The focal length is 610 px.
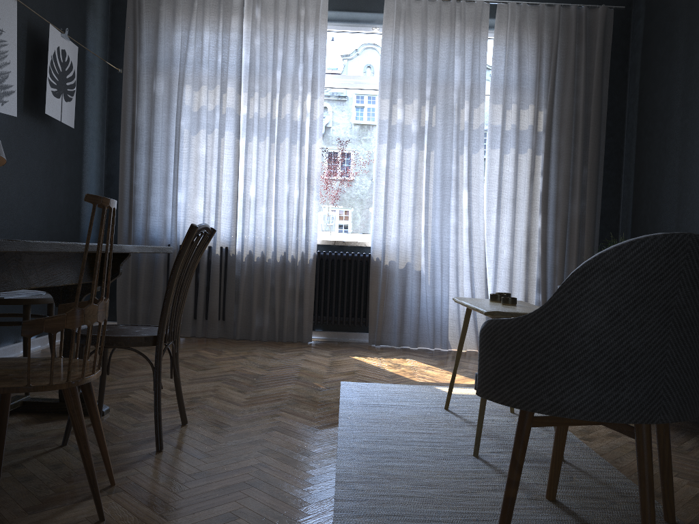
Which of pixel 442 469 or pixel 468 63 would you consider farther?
pixel 468 63

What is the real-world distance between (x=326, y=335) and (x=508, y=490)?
11.5ft

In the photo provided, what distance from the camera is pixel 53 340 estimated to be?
4.83 ft

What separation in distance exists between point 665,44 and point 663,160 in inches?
34.0

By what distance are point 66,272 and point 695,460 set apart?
2.48 meters

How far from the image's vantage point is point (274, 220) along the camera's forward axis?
485 cm

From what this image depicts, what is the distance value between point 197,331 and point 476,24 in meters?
3.30

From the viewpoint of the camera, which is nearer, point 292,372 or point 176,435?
point 176,435

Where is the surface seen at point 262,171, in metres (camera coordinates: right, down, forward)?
(-0.69, -0.80, 4.81)

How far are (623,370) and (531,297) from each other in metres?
3.50

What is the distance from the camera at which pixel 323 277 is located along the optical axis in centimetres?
488

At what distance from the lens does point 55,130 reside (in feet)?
13.7

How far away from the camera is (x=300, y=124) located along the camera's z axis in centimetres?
481

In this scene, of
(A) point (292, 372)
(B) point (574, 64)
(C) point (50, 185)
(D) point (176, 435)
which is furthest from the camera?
(B) point (574, 64)

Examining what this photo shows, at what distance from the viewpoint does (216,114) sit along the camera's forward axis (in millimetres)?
4875

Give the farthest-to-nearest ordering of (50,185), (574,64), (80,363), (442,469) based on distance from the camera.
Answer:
1. (574,64)
2. (50,185)
3. (442,469)
4. (80,363)

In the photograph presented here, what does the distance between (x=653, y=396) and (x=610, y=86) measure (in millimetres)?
4259

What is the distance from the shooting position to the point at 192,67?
484 centimetres

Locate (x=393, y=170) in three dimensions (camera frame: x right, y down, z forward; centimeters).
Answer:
(35, -80, 480)

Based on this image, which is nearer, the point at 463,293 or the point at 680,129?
the point at 680,129

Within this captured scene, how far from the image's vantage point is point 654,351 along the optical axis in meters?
1.42

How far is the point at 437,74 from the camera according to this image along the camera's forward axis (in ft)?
15.7

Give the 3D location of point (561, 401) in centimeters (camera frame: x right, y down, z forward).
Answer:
(51, 31, 146)
